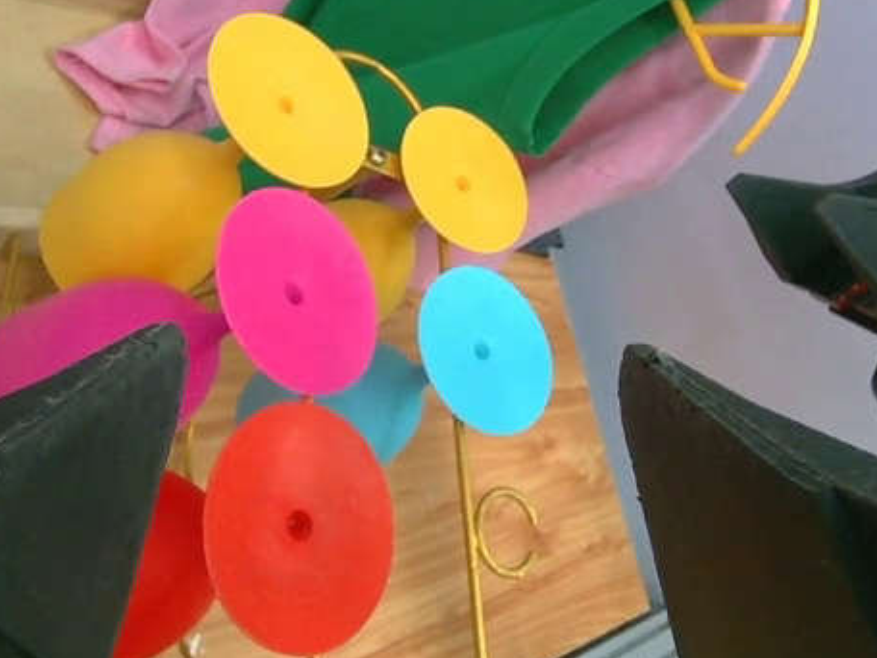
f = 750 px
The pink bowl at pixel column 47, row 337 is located 198mm from the end effector's fingertips.
